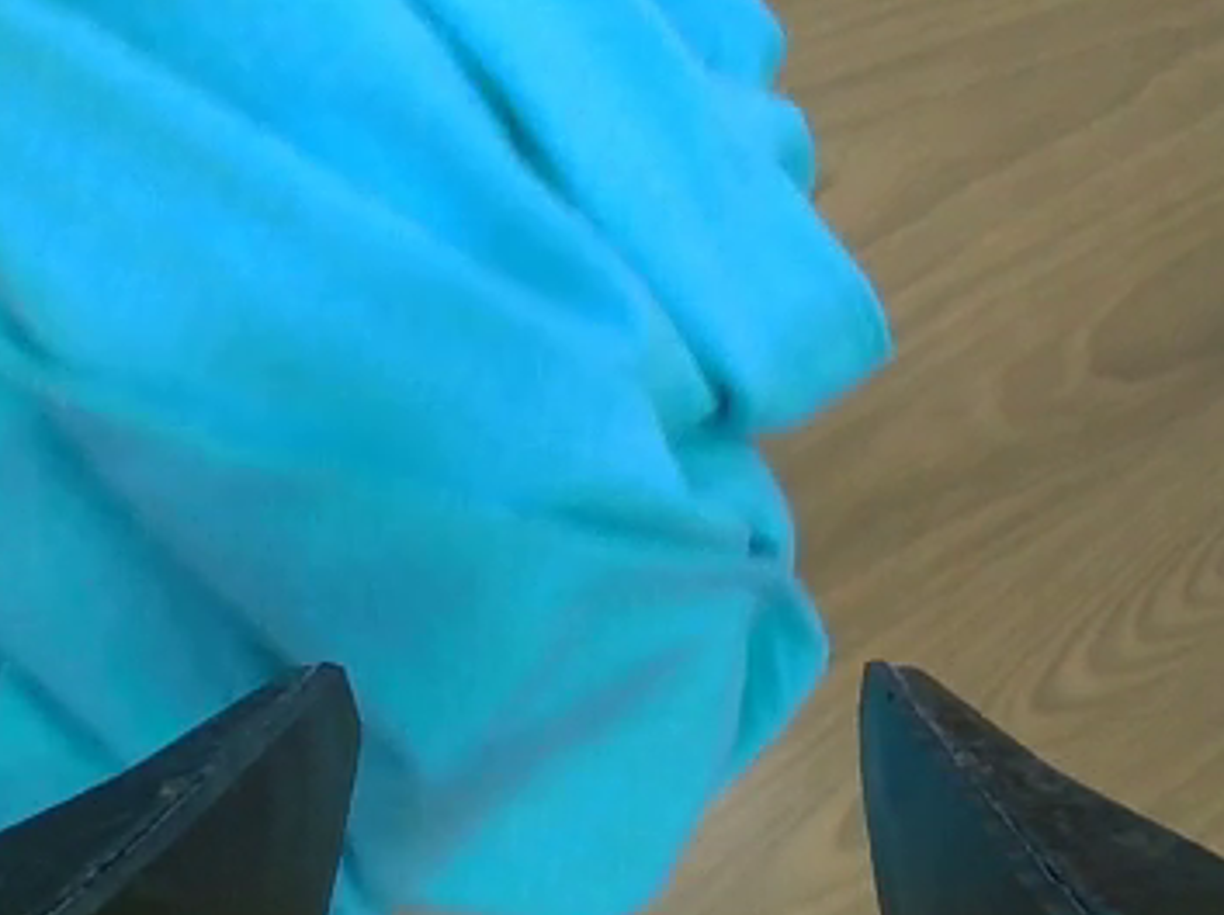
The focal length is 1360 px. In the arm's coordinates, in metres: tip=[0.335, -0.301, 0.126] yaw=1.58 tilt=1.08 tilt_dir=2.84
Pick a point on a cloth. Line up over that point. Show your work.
Cloth: at (237, 126)
Where the gripper would land: (464, 690)
Error right in the image ≈ -0.032 m
Error up in the image ≈ 0.072 m
Image right, in the arm's axes = (cos(yaw), sin(yaw)) = (cos(1.58), sin(1.58)) = (-0.009, 1.000)
Image up, in the arm's axes = (-sin(yaw), cos(yaw)) = (-1.000, -0.009)
Move = error right · image right + error up · image up = -0.032 · (-0.009, 1.000) + 0.072 · (-1.000, -0.009) = (-0.072, -0.033) m
Target = tip + move = (0.335, -0.301) + (-0.072, -0.033) = (0.263, -0.334) m
Length of the move = √((-0.072)² + (-0.033)²) = 0.079 m
Lined up already (within 0.02 m)? 0.079 ≥ 0.02, so no
